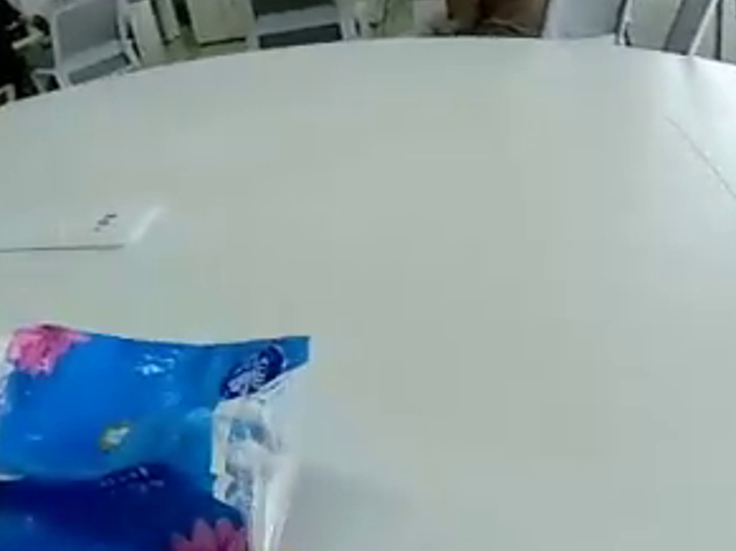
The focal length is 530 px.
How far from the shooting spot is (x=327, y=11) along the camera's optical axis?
2.19 meters

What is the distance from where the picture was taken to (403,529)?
17.1 centimetres

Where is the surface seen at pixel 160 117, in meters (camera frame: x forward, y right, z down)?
(0.595, -0.242, -0.197)

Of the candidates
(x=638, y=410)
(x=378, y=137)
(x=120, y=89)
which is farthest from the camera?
(x=120, y=89)

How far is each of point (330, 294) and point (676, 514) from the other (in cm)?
19.9

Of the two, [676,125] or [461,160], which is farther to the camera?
[676,125]

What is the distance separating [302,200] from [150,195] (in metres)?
0.14

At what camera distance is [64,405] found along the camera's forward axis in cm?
14.8

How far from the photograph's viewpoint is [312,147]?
1.470 ft

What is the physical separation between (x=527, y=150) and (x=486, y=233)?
0.14 meters

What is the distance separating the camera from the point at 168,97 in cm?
68.0

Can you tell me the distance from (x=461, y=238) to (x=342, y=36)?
7.262 ft

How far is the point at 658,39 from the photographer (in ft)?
8.58

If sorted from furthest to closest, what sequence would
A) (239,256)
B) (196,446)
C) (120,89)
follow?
(120,89)
(239,256)
(196,446)

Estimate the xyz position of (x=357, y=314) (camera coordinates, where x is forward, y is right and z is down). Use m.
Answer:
(0.267, -0.005, 0.019)

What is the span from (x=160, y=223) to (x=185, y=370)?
0.24 metres

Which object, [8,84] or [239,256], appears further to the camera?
[8,84]

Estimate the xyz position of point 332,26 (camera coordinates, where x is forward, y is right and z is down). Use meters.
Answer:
(2.228, -0.109, -1.122)

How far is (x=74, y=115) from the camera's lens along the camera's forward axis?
0.70 meters

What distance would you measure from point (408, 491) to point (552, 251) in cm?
17.5

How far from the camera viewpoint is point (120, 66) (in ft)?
8.75

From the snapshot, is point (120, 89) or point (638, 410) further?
point (120, 89)

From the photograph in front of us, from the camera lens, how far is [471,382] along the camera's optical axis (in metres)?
0.23
